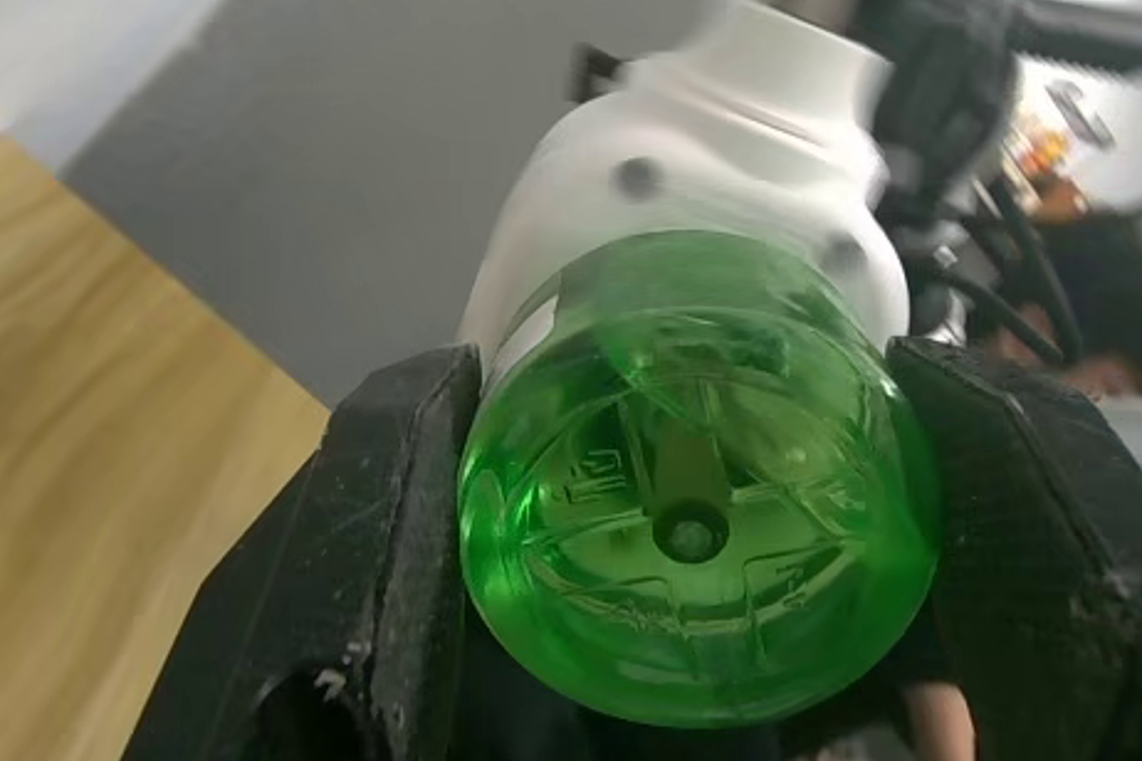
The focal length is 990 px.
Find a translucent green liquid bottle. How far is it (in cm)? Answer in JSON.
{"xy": [698, 490], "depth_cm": 8.9}
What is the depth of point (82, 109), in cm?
59.7
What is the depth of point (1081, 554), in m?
0.064
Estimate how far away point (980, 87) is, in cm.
18.2
